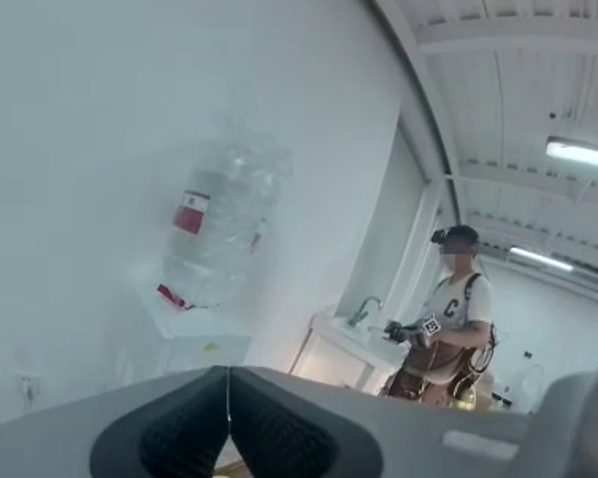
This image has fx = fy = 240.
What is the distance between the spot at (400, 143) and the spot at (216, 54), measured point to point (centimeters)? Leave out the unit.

203.4

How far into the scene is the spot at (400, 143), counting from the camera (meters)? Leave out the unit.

2.266

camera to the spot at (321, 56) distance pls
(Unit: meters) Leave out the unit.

1.029

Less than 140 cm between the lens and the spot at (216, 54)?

Yes

